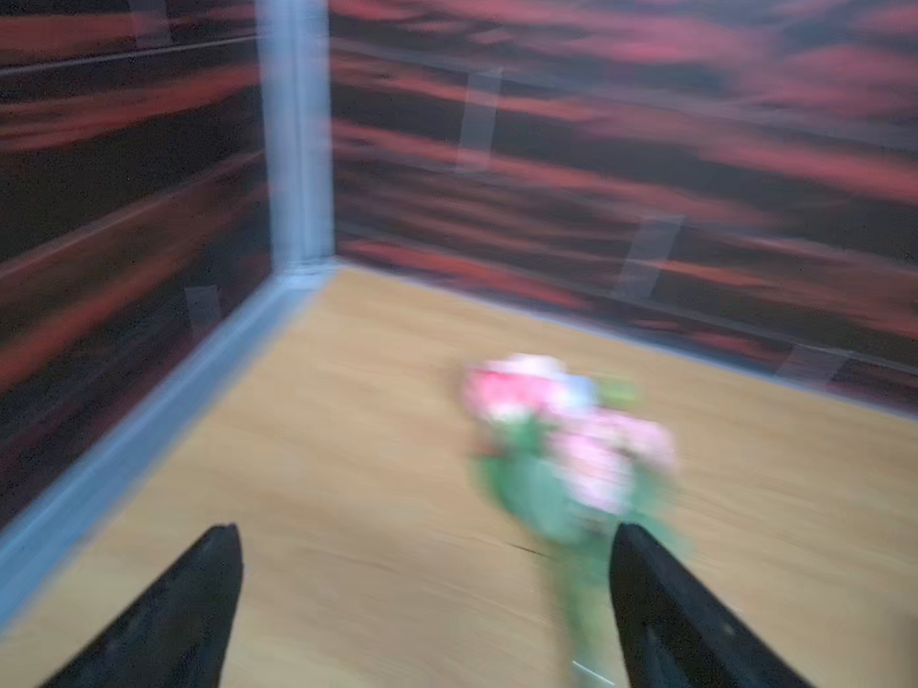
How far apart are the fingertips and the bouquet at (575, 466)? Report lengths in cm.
That's about 32.0 cm.
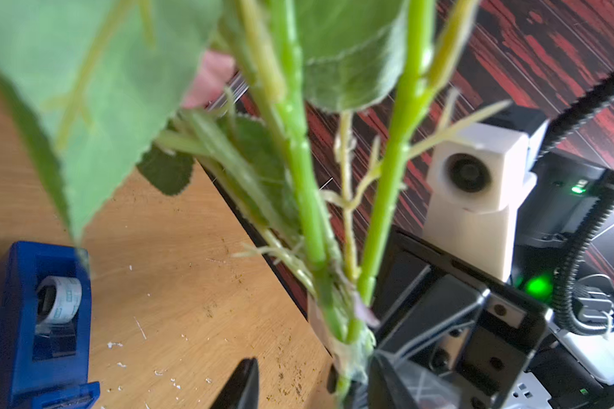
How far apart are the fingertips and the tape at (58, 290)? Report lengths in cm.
That's about 25.7 cm.
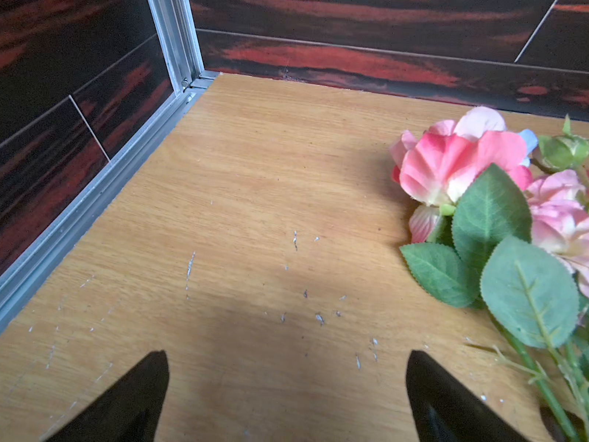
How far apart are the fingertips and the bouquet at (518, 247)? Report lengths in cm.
That's about 14.6 cm.
